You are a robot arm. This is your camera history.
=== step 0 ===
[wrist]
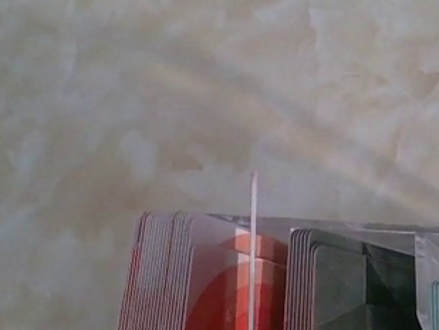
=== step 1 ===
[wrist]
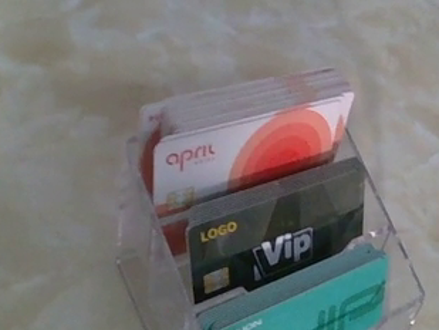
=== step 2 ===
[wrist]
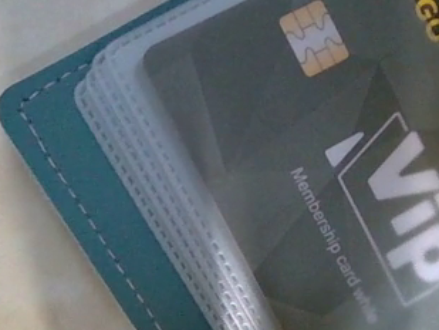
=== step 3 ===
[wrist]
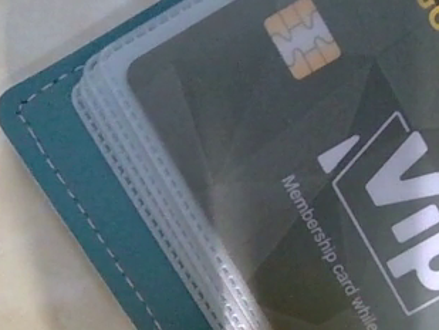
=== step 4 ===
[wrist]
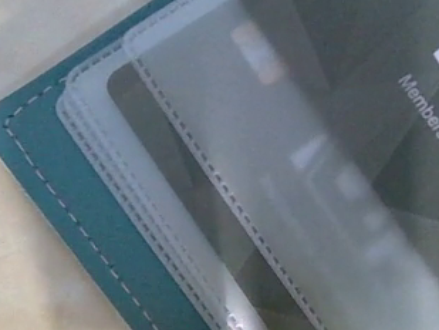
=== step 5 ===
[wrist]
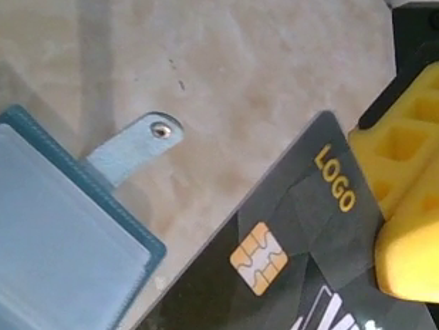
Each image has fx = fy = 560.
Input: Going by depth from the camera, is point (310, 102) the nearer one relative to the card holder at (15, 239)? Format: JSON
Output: {"value": false}
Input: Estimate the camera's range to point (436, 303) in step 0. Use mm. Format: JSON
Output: {"value_mm": 138}
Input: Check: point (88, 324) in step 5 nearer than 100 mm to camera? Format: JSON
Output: {"value": false}
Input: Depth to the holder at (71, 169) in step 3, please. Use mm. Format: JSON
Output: {"value_mm": 93}
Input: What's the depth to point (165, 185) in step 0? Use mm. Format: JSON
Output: {"value_mm": 233}
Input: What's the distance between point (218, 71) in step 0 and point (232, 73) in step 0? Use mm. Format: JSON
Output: {"value_mm": 7}
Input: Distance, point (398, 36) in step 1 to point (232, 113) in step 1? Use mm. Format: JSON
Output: {"value_mm": 242}
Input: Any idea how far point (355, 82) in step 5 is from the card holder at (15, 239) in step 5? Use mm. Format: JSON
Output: {"value_mm": 341}
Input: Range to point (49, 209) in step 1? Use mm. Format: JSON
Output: {"value_mm": 255}
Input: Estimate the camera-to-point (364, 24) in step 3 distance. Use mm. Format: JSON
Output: {"value_mm": 92}
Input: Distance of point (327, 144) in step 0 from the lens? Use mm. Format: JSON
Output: {"value_mm": 219}
